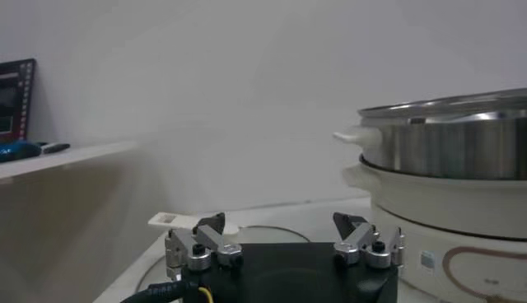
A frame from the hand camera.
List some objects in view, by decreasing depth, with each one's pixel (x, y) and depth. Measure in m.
white plastic spatula: [165, 221]; 0.420 m
blue object: [20, 149]; 0.414 m
white electric steamer pot: [451, 173]; 0.261 m

